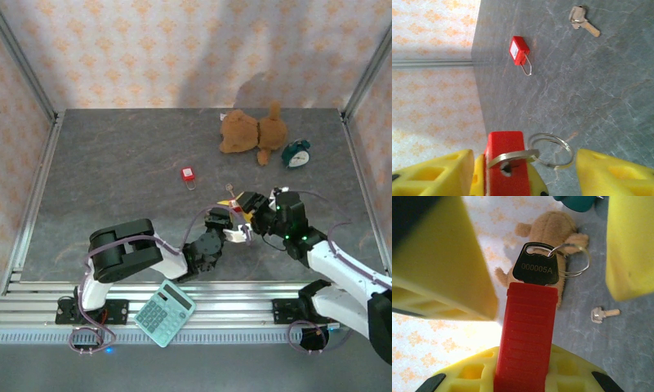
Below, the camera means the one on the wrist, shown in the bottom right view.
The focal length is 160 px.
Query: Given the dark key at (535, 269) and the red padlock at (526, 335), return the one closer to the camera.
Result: red padlock
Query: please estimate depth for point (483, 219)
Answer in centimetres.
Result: 56.3
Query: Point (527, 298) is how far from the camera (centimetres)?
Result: 6.3
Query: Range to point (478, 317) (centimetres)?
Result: 7.4
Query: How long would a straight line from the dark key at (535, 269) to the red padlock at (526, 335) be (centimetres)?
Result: 3.7
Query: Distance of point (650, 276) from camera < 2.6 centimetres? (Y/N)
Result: N.
